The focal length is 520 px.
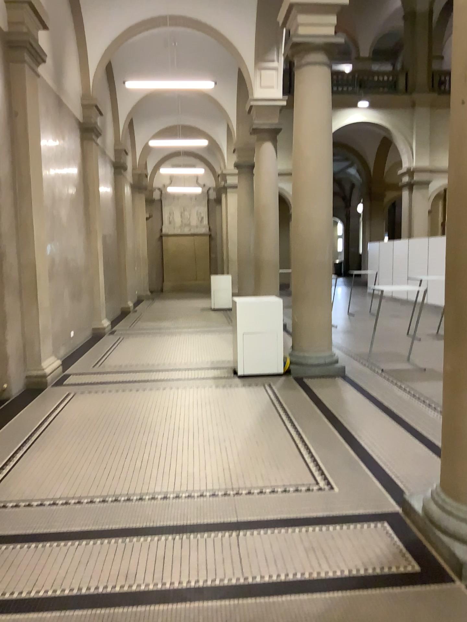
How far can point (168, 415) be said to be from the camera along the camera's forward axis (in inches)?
195

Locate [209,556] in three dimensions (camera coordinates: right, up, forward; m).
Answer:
(-0.12, -1.31, 2.69)

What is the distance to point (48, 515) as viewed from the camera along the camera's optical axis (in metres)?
3.16

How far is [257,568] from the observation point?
101 inches

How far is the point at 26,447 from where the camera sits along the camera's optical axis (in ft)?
13.8

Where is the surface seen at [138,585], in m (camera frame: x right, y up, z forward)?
(-0.45, -1.34, 2.46)

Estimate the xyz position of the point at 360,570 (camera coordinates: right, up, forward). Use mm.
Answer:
(621, -1300, 2523)

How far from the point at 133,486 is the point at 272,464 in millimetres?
1016

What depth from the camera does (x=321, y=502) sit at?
323cm

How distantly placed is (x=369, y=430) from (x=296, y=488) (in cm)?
128

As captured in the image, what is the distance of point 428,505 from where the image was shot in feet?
9.30

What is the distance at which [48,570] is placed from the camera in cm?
259

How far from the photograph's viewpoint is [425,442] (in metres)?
4.20

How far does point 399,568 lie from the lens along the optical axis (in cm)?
252

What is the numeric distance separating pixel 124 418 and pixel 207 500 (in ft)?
5.99
